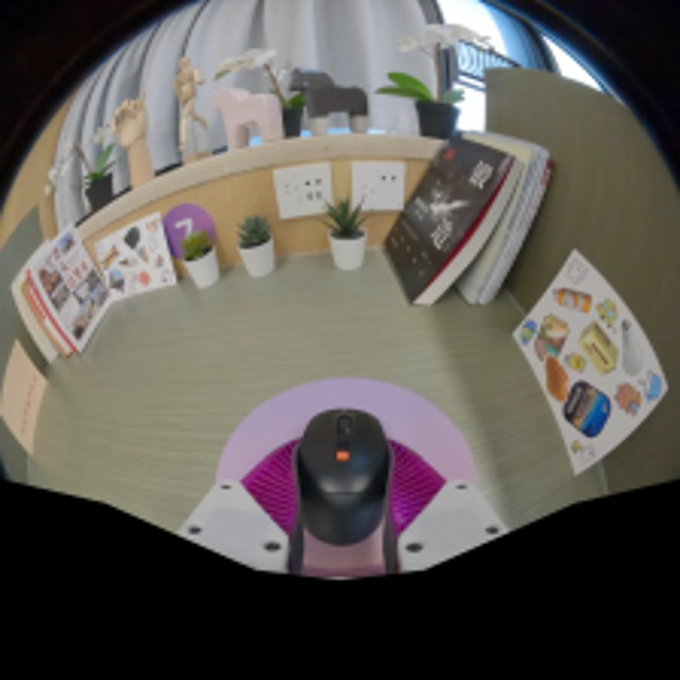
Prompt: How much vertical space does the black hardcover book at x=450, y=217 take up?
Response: 0.211 m.

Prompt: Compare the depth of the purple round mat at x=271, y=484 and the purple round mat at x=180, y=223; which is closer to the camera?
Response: The purple round mat at x=271, y=484.

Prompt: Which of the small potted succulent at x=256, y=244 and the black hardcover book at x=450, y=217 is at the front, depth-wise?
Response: The black hardcover book.

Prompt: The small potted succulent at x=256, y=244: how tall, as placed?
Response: 0.096 m.

